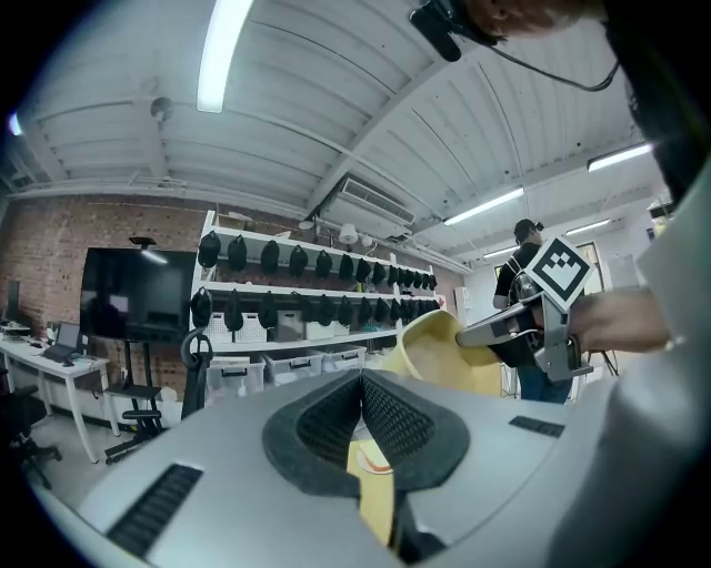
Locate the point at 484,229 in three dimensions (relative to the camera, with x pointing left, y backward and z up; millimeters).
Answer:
(-2701, -2994, 1203)

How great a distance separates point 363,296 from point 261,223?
149.9 cm

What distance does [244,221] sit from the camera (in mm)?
1201

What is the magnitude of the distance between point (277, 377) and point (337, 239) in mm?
1862

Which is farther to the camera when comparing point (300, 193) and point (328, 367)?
point (300, 193)

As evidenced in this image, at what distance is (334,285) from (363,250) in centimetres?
75.9

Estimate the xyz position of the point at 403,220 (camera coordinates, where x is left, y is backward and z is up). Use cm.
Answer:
(-66.0, -230.1, 94.6)

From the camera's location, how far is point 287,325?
1.199 metres

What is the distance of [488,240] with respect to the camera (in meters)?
3.312

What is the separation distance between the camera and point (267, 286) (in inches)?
45.90

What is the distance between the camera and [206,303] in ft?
2.799

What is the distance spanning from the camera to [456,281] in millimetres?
4716

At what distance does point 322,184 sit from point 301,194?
443 mm

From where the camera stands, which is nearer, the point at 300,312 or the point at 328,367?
the point at 300,312

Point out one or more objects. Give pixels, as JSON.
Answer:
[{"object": "container", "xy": [444, 348]}]

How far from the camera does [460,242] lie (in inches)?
142.99

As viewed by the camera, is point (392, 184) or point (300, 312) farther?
point (392, 184)

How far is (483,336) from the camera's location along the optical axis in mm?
186
